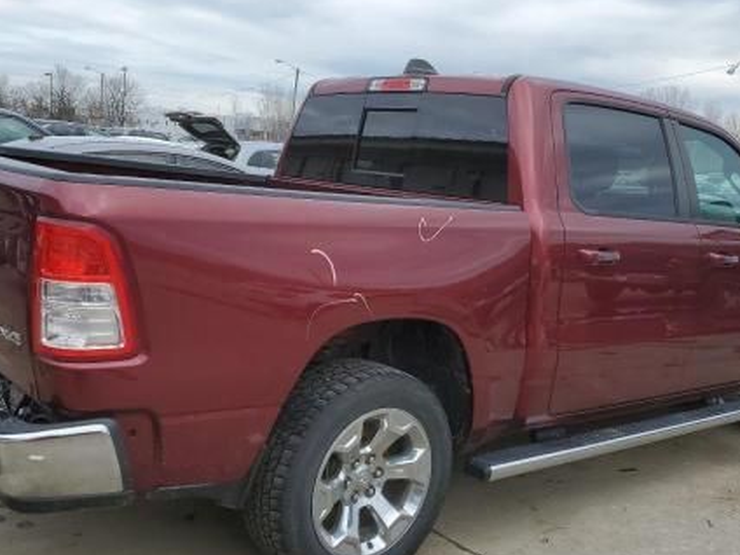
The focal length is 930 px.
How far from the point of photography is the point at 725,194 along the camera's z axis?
15.6ft

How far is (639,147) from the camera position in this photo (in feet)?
14.1

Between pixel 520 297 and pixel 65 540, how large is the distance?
2036 millimetres

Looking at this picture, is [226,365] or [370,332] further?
[370,332]

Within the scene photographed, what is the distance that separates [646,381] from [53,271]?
2773 millimetres

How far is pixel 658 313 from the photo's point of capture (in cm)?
414

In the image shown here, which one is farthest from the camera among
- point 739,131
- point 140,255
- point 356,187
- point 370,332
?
point 739,131

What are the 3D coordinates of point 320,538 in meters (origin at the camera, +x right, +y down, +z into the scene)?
(-0.17, 0.89, 3.13)

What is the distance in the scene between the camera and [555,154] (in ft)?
12.5

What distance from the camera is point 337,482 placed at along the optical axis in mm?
3195

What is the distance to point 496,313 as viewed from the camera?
11.4 ft

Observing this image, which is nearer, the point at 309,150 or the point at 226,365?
the point at 226,365

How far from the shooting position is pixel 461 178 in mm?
3940

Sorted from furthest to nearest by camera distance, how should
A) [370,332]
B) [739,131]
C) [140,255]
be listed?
[739,131], [370,332], [140,255]

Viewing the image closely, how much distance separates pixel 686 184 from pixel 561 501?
64.2 inches

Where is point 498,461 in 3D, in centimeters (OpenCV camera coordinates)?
(50, 72, 359)

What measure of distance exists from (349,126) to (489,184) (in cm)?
102

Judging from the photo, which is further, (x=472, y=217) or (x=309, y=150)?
(x=309, y=150)

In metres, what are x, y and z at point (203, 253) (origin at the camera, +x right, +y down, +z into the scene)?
(-0.49, -0.07, 2.70)

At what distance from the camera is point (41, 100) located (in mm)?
57913

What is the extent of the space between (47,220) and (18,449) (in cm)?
64

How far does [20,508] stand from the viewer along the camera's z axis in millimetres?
2626

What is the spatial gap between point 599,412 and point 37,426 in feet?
8.13
